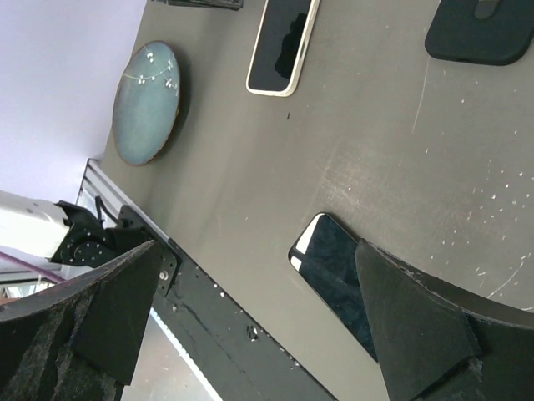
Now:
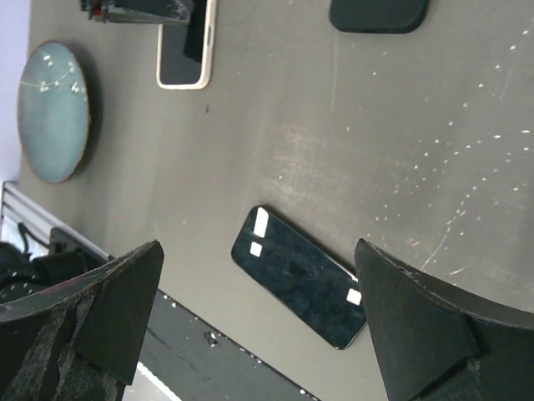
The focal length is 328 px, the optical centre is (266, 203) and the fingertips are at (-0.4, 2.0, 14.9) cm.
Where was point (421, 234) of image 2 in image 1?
[490, 265]
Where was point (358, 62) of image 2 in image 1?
[447, 88]
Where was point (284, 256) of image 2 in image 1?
[342, 264]
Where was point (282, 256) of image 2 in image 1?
[339, 264]
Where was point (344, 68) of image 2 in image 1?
[432, 93]
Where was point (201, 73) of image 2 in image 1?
[289, 83]
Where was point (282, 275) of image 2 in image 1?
[336, 282]
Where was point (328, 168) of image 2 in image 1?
[400, 186]
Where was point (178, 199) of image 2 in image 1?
[244, 196]
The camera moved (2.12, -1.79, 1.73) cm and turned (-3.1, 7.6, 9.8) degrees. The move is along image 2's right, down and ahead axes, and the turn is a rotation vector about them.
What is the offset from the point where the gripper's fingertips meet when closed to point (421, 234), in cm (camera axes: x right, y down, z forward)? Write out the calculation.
In image 1: (490, 265)
Lens distortion: small
With the camera's turn undone = (490, 265) rotated by (3.1, -7.6, -9.8) degrees = (435, 211)
Disparity in y = 211 - 234 = -23 px
Pixels from centre = 211 - 203 = 8 px
Depth = (focal length * move down - pixels from centre * move ahead) / disparity = (328 * (-1.79) - 8 * 1.73) / (-23) = (-587.12 - 13.84) / (-23) = -600.96 / (-23) = 26.1 cm
Right of the camera = (x - centre x) * depth / focal length = (421 - 266) * 26.1 / 328 = 12.3 cm
Down from the camera = (y - centre y) * depth / focal length = (234 - 203) * 26.1 / 328 = 2.5 cm
Offset = (right, down, depth) - fingertips = (12.3, 2.5, 26.1) - (-0.4, 2.0, 14.9) = (12.7, 0.5, 11.2) cm
If I closed now, would that point be between the fingertips? no
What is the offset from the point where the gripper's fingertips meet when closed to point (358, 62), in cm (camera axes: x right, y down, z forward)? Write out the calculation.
In image 1: (447, 88)
Lens distortion: small, but the shift is too small to rely on once the turn is undone
Estimated depth ≈ 27.2 cm
Right of the camera = (x - centre x) * depth / focal length = (358 - 266) * 27.2 / 328 = 7.6 cm
Down from the camera = (y - centre y) * depth / focal length = (62 - 203) * 27.2 / 328 = -11.7 cm
Offset = (right, down, depth) - fingertips = (7.6, -11.7, 27.2) - (-0.4, 2.0, 14.9) = (8.0, -13.7, 12.3) cm
If I closed now, would that point be between the fingertips? no
